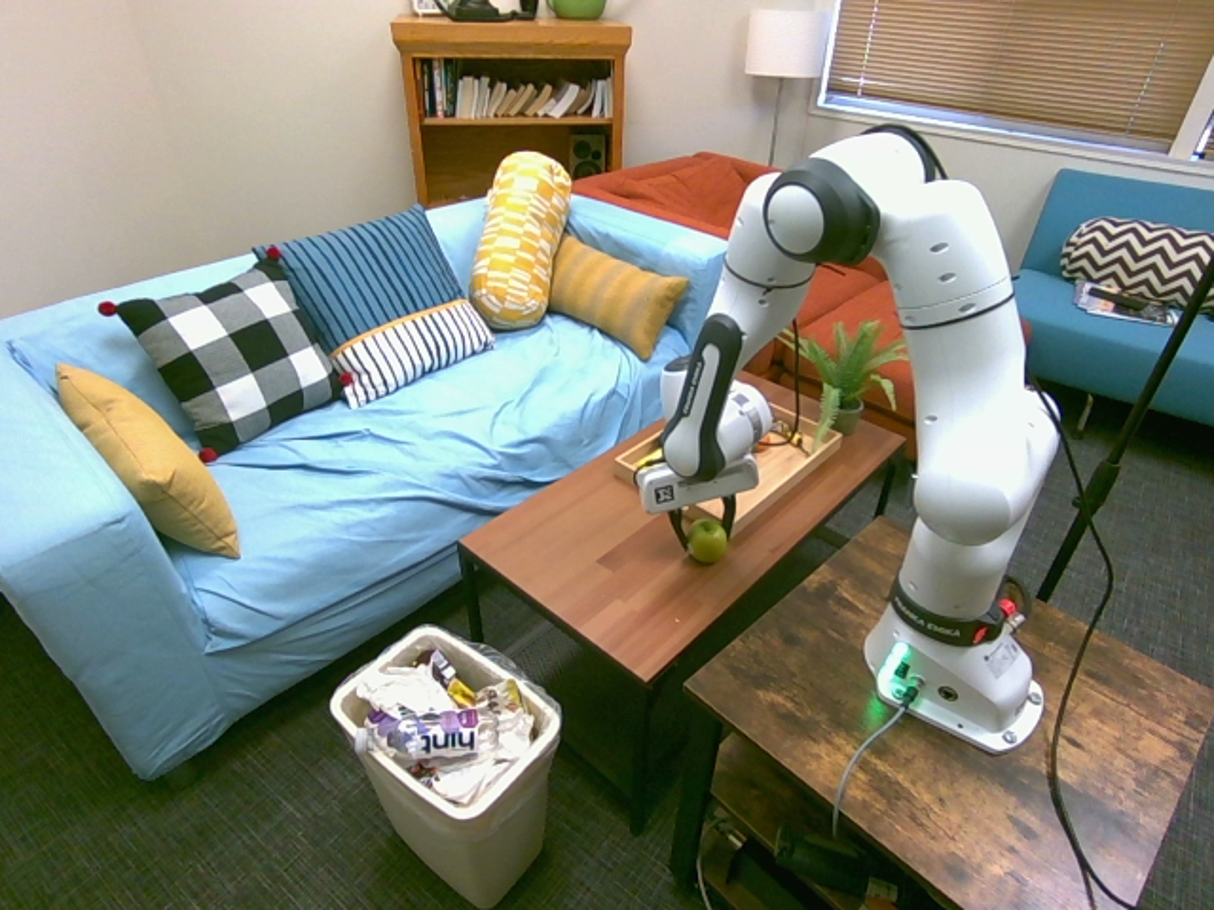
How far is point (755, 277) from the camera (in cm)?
91.3
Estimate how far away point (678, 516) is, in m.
1.262
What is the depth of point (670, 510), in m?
1.254
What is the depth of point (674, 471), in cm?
121.2
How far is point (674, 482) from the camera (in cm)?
122.2
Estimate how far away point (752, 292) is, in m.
0.922
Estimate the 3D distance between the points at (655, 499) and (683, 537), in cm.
10.3
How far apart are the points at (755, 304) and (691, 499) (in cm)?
41.1
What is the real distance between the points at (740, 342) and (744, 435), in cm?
16.9
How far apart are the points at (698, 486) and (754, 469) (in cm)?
9.4
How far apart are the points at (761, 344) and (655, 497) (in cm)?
36.7
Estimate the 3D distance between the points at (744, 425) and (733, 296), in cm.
20.0
